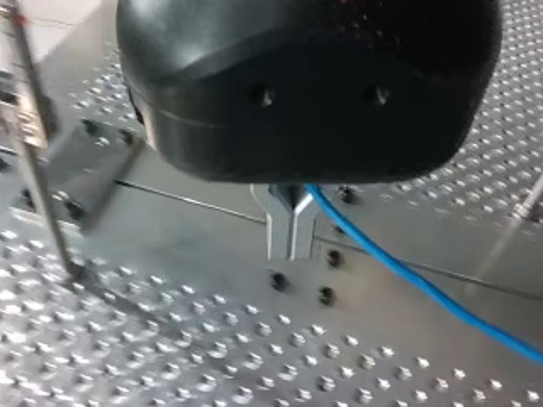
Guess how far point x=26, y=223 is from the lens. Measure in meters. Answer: ~0.328m
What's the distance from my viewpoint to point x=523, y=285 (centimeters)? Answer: ~33.9cm
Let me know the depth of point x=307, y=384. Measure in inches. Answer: ~10.9in
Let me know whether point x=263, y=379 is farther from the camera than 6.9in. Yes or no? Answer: yes
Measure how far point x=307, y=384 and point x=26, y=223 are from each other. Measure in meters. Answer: ~0.204m
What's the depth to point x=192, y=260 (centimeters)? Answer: ~32.3cm
